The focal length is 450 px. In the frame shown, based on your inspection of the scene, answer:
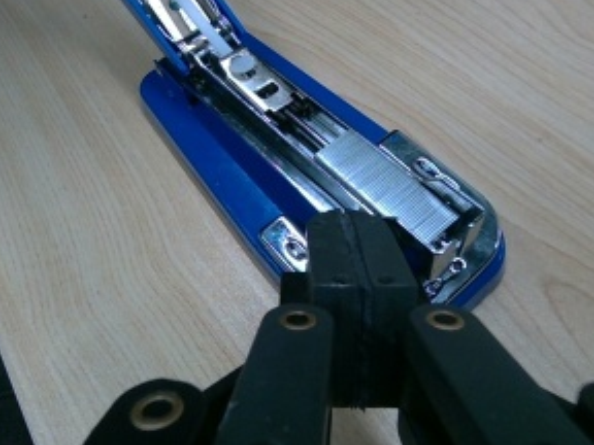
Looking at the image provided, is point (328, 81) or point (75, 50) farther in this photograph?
point (75, 50)

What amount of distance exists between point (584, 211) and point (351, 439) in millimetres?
96

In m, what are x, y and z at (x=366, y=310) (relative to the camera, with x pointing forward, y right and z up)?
(0.075, 0.012, -0.015)

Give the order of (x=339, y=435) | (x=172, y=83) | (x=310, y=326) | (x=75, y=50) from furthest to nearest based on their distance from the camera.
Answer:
1. (x=75, y=50)
2. (x=172, y=83)
3. (x=339, y=435)
4. (x=310, y=326)

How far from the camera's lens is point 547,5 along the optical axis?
179 millimetres

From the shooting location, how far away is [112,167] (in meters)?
0.160

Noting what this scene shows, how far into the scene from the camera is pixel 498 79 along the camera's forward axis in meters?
0.162

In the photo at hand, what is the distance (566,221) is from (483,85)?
59 millimetres

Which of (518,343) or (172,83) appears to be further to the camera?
(172,83)

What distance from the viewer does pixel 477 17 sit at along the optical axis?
17.9cm

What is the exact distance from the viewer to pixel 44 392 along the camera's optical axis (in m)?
0.123

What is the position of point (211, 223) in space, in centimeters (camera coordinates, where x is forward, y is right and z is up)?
(14.4, -2.7, 0.0)

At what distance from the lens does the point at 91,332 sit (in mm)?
130

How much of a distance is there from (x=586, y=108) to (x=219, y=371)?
0.148 meters

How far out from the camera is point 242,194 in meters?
0.134

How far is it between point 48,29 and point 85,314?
144 mm

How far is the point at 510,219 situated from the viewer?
0.134 m

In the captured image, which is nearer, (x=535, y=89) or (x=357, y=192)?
(x=357, y=192)

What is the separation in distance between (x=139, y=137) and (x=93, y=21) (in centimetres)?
7.8

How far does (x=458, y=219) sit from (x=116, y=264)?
0.102 metres

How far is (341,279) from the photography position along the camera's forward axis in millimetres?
76

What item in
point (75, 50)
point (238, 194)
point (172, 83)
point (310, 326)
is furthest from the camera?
point (75, 50)

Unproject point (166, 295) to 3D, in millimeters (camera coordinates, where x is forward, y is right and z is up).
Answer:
(133, -39, -22)
